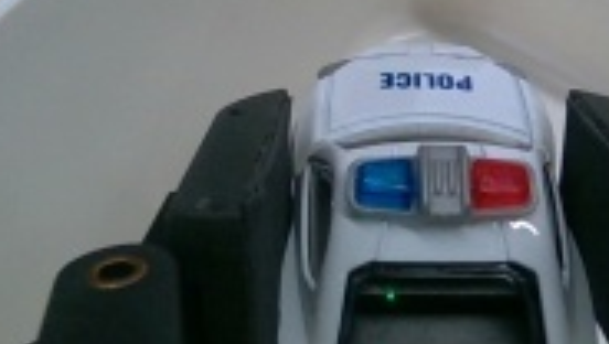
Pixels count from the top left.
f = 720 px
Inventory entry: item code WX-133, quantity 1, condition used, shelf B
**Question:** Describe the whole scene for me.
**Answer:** A white toy police car sits between dark gripper fingers, with the word POLICE appearing upside down on it. It has a blue light and a red light on its roof, and a small green glint shows on the dark window below them. The background is a plain, pale surface.

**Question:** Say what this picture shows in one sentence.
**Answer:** It shows a close-up view of a white toy police car between the dark fingers of a gripper.

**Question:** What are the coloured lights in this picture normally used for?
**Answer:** Warning others of an emergency

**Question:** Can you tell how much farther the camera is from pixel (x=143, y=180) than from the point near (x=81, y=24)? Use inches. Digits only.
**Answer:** 1.4

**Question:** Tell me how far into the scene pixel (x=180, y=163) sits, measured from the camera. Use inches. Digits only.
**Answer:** 6.6

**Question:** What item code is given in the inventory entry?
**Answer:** WX-133

